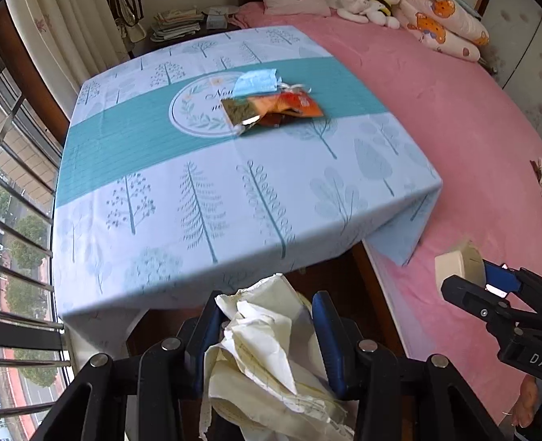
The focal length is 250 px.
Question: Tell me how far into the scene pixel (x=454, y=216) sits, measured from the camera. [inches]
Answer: Looks like 19.5 in.

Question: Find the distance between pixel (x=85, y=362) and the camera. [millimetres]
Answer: Roughly 488 mm.

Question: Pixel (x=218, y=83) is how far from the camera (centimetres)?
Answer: I'd say 44.7 cm.

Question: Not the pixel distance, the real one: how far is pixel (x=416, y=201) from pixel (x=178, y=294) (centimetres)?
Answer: I'd say 42.1 cm.

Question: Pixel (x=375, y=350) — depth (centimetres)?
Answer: It's roughly 7.0 cm from the lens.

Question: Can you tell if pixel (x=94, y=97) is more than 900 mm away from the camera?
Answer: no

